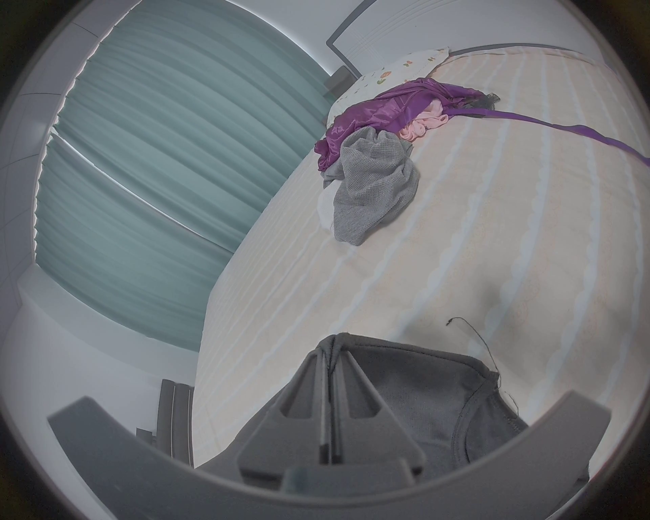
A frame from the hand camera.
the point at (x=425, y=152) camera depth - 0.279 meters
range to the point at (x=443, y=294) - 0.166 meters
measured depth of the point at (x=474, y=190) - 0.181 meters
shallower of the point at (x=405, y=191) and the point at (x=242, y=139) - the point at (x=405, y=191)
